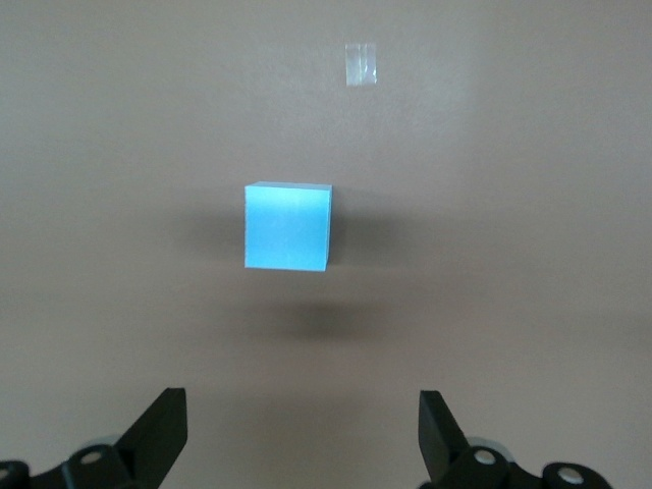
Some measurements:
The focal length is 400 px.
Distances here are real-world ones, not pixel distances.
Q: Give an estimate of the distance between point column 304, row 424 and point column 182, row 318.
A: 6.2 inches
Q: What's the 3D distance point column 622, row 469 to point column 530, row 306?
A: 8.2 inches
Q: Is it point column 480, row 169 or point column 622, row 469 that's closer to the camera?
A: point column 480, row 169
Q: Quick one: depth of point column 90, row 286?
A: 14.1 inches
Q: Along the viewing direction, how far away is point column 304, row 424?
A: 15.3 inches
